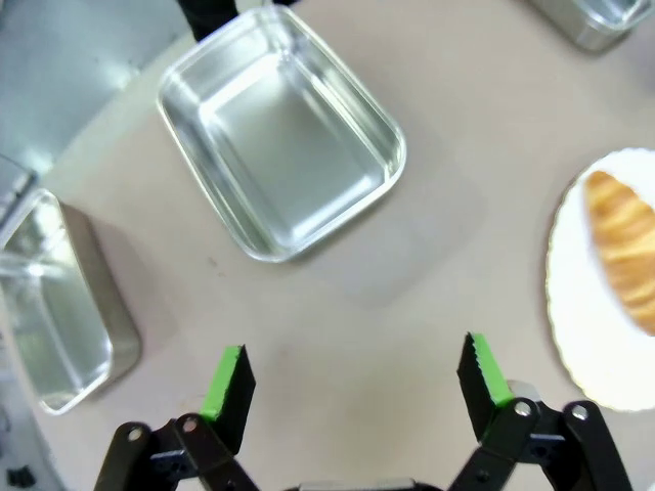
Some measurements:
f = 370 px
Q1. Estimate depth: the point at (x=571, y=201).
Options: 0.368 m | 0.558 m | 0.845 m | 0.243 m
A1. 0.243 m

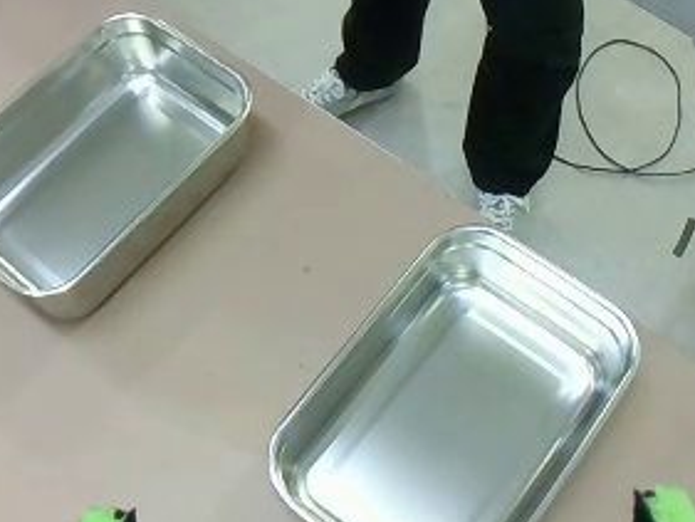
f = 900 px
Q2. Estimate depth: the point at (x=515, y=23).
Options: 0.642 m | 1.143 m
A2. 1.143 m

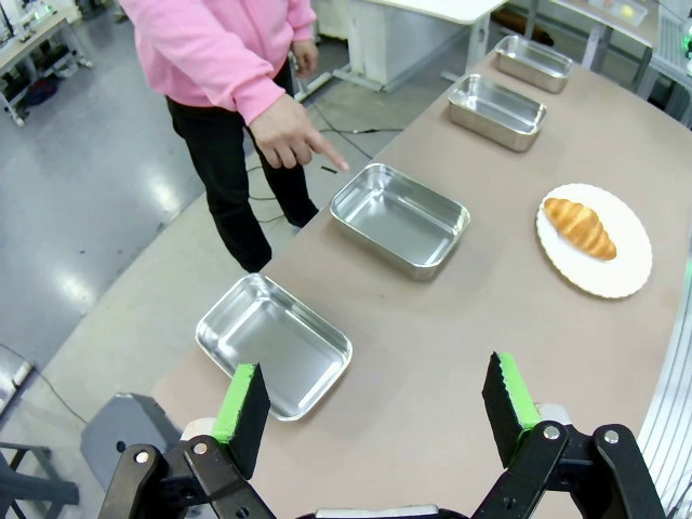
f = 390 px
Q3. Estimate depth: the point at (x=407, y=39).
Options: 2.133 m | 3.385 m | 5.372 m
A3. 2.133 m

